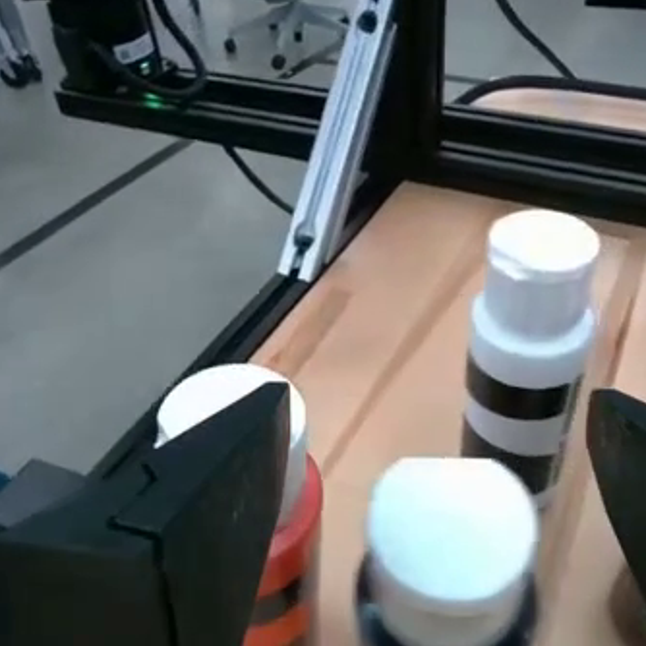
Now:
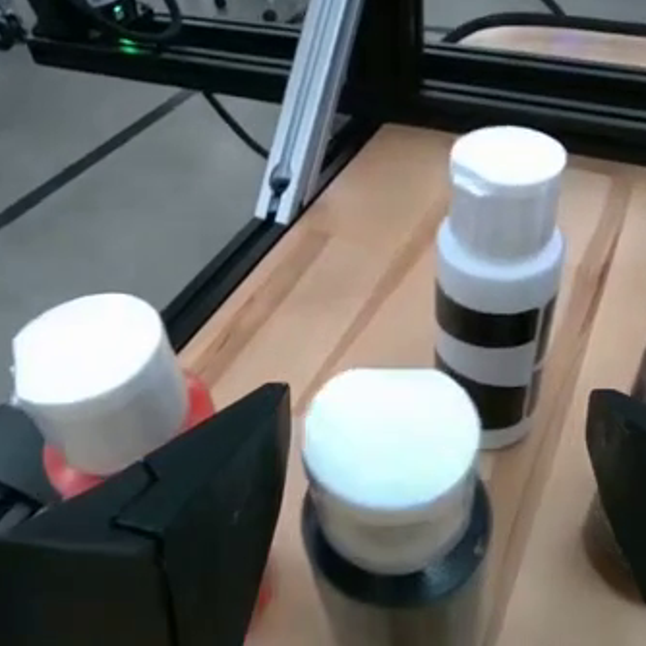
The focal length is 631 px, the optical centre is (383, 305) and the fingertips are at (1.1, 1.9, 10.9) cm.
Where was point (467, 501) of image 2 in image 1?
[520, 596]
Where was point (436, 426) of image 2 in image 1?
[496, 516]
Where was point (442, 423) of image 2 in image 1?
[502, 513]
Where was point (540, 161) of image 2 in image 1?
[575, 248]
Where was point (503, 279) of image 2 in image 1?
[536, 356]
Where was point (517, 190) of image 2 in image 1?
[553, 275]
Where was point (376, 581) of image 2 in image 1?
out of view
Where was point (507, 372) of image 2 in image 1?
[536, 442]
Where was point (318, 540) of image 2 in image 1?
[375, 625]
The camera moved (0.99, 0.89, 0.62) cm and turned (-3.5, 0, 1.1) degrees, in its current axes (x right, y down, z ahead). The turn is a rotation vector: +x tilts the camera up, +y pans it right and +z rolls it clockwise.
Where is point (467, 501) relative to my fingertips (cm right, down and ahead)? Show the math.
In image 1: (520, 596)
Lens distortion: small
With the camera's turn undone = (520, 596) rotated by (3.5, 0, -1.1) degrees = (522, 548)
Disparity in x = 522 - 467 = 55 px
Pixels from centre = 522 - 383 = 139 px
Depth = (focal length × move right - pixels from centre × move ahead) / disparity = (631 × 0.99 - 139 × 0.62) / 55 = (624.69 - 86.18) / 55 = 538.51 / 55 = 9.8 cm
Right of the camera = (x - centre x) × depth / focal length = (467 - 383) × 9.8 / 631 = 1.3 cm
Down from the camera = (y - centre y) × depth / focal length = (501 - 305) × 9.8 / 631 = 3.0 cm
Offset = (right, down, depth) - fingertips = (1.3, 3.0, 9.8) - (1.1, 1.9, 10.9) = (0.2, 1.1, -1.1) cm
Between the fingers? yes
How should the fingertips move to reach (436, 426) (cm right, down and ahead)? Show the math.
In image 1: (496, 516)
Lens distortion: small
With the camera's turn undone = (496, 516) rotated by (3.5, 0, -1.1) degrees = (498, 472)
Disparity in x = 498 - 436 = 62 px
Pixels from centre = 498 - 383 = 115 px
Depth = (focal length × move right - pixels from centre × move ahead) / disparity = (631 × 0.99 - 115 × 0.62) / 62 = (624.69 - 71.3) / 62 = 553.39 / 62 = 8.9 cm
Right of the camera = (x - centre x) × depth / focal length = (436 - 383) × 8.9 / 631 = 0.7 cm
Down from the camera = (y - centre y) × depth / focal length = (426 - 305) × 8.9 / 631 = 1.7 cm
Offset = (right, down, depth) - fingertips = (0.7, 1.7, 8.9) - (1.1, 1.9, 10.9) = (-0.4, -0.2, -2.0) cm
Between the fingers? yes
